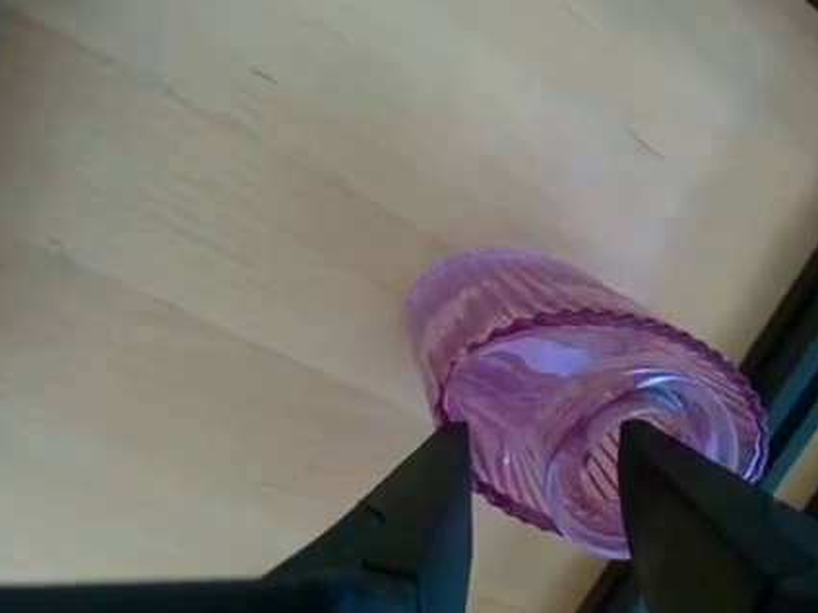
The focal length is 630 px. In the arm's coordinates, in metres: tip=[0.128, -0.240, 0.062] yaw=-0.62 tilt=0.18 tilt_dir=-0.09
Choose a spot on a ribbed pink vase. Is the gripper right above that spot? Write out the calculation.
Ribbed pink vase: at (553, 361)
Spot straight below the gripper: (538, 457)
Error right in the image ≈ 0.003 m
Error up in the image ≈ 0.015 m
Image right, in the arm's axes = (cos(yaw), sin(yaw)) = (cos(-0.62), sin(-0.62)) = (0.814, -0.581)
Image up, in the arm's axes = (-sin(yaw), cos(yaw)) = (0.581, 0.814)
Move = error right × image right + error up × image up = 0.003 × (0.814, -0.581) + 0.015 × (0.581, 0.814) = (0.011, 0.010) m
Target = tip + move = (0.128, -0.240) + (0.011, 0.010) = (0.139, -0.230) m
Length of the move = √(0.011² + 0.010²) = 0.015 m
Lined up (within 0.02 m)? 0.015 < 0.02, so yes
